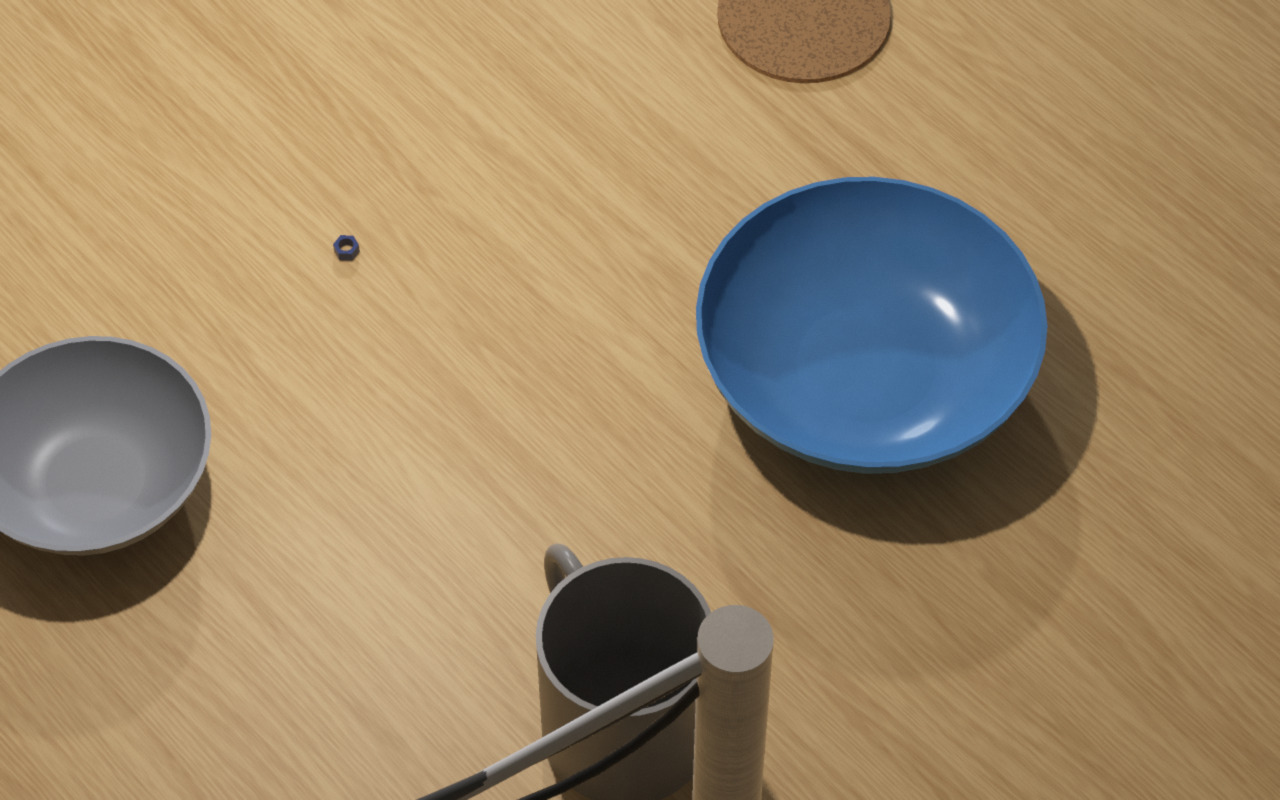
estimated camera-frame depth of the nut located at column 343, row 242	1.70 m
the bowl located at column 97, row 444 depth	1.62 m
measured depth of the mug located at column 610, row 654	1.55 m
